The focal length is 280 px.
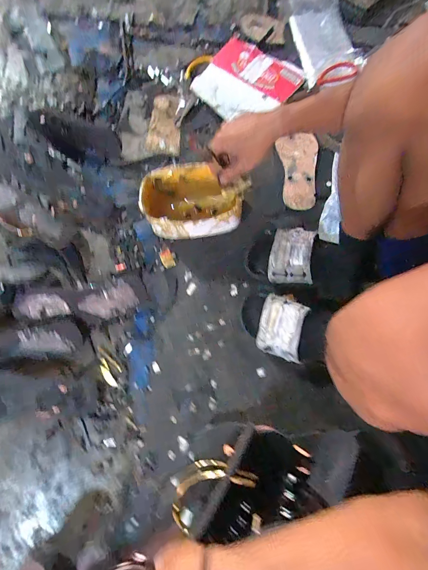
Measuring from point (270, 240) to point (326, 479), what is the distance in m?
0.44

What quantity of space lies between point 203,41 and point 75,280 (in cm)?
72.0

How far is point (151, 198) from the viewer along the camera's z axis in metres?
0.58

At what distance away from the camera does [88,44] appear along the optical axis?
2.552 ft

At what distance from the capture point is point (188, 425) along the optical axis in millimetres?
531

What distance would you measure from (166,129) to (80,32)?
376mm

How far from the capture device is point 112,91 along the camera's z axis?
2.263 ft

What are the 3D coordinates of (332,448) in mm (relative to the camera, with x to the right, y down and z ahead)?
(202, 278, 480)

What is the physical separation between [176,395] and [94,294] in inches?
10.25

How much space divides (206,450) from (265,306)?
0.923 feet

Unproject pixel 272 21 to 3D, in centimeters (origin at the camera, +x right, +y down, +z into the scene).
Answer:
(16.0, -71.8, 76.7)

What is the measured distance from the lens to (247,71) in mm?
699

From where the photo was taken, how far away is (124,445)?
1.795ft

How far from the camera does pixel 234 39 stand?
0.72m

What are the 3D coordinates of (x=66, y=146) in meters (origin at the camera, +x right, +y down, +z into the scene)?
(-0.348, -0.327, 0.664)

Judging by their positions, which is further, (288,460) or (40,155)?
(40,155)

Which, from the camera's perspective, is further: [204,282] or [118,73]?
[118,73]

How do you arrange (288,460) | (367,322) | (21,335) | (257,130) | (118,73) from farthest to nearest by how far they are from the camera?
(118,73)
(21,335)
(288,460)
(257,130)
(367,322)

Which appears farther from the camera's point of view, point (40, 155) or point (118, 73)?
point (118, 73)

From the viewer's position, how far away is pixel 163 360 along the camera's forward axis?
572 millimetres

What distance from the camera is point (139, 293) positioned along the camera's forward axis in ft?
1.93

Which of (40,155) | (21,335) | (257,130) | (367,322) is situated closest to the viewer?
(367,322)

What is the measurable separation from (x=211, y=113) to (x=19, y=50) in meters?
0.55
